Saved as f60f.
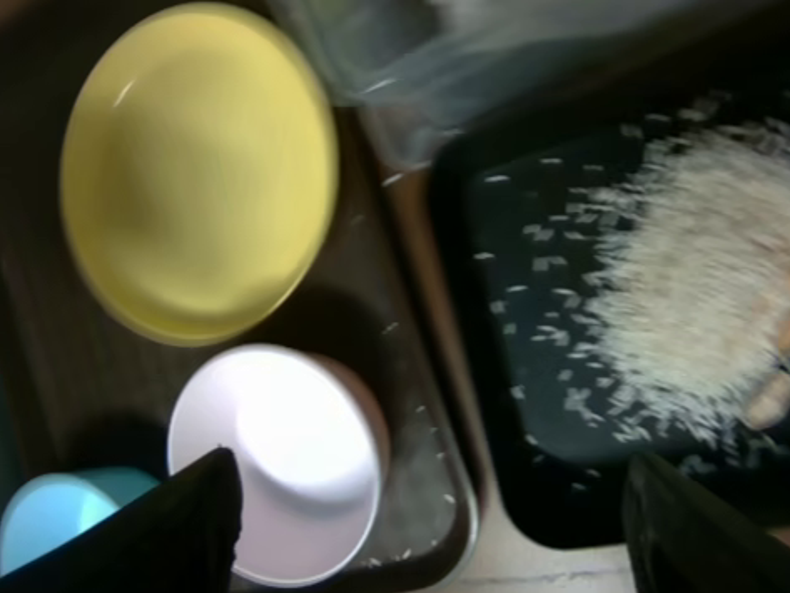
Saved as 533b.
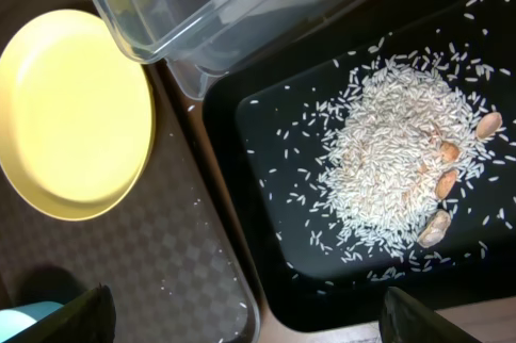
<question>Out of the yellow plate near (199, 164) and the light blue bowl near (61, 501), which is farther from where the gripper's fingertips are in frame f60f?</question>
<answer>The light blue bowl</answer>
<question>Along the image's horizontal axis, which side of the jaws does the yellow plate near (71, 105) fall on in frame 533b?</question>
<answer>Left</answer>
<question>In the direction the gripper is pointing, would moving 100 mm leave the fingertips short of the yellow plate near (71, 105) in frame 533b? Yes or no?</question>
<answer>Yes</answer>
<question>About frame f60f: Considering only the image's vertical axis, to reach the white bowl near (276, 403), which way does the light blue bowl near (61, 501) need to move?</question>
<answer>Up</answer>
